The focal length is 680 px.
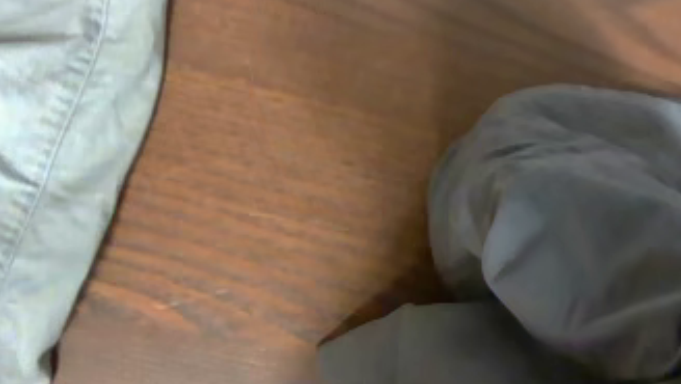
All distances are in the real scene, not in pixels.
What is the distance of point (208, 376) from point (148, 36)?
7.35 inches

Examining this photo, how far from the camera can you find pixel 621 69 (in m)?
0.41

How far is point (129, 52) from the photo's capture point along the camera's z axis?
0.37 metres

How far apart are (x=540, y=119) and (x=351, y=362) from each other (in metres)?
0.16

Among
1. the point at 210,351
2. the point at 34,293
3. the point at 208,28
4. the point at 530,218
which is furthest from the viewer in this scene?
the point at 208,28

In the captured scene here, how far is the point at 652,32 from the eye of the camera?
1.375 ft

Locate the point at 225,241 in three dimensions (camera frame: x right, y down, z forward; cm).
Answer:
(-6.3, 2.8, 37.9)

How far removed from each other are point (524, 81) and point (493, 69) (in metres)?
0.02

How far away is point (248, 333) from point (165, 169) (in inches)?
4.02

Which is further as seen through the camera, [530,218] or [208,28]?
[208,28]

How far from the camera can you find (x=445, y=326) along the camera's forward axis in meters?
0.33

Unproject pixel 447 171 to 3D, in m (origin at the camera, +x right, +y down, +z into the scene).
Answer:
(0.060, -0.011, 0.371)

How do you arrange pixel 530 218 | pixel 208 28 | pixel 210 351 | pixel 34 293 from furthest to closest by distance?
1. pixel 208 28
2. pixel 210 351
3. pixel 34 293
4. pixel 530 218

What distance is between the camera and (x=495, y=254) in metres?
0.30

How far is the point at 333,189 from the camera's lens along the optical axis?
38.8cm

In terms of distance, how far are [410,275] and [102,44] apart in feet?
0.69

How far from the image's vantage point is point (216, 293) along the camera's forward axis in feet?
1.23

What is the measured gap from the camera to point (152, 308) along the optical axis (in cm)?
37.1

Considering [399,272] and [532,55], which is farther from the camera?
[532,55]

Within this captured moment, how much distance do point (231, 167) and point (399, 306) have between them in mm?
123

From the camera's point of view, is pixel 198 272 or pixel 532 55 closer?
pixel 198 272

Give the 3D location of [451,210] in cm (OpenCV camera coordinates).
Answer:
(5.8, 1.0, 34.7)

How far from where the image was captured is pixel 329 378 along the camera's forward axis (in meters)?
0.36
